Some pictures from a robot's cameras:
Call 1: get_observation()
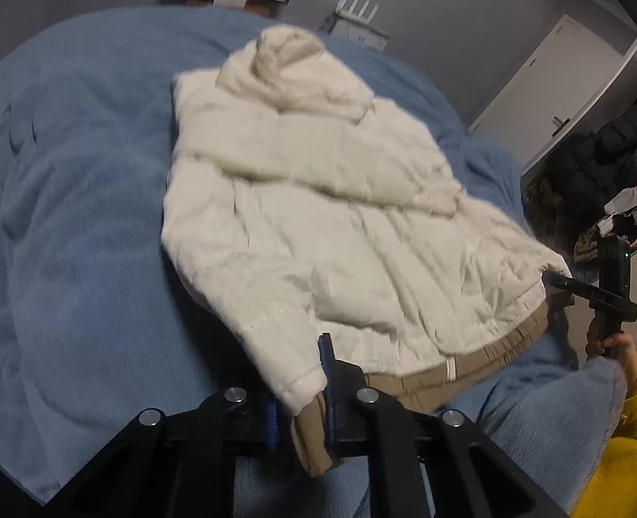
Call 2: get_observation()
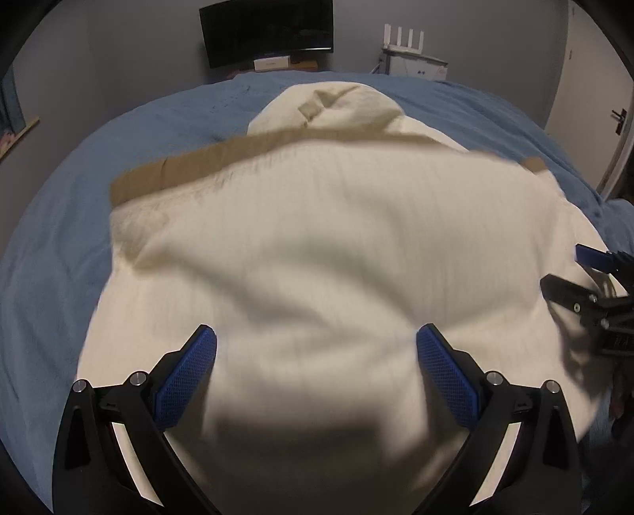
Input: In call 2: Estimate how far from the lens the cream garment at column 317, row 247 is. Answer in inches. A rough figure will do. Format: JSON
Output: {"estimate_in": 5}
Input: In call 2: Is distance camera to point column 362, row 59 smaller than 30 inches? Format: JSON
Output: {"estimate": false}
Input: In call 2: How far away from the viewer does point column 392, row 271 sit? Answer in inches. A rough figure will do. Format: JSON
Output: {"estimate_in": 5}
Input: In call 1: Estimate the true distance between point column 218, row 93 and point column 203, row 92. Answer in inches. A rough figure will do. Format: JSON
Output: {"estimate_in": 1}
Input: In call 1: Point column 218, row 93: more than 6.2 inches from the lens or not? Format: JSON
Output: {"estimate": true}
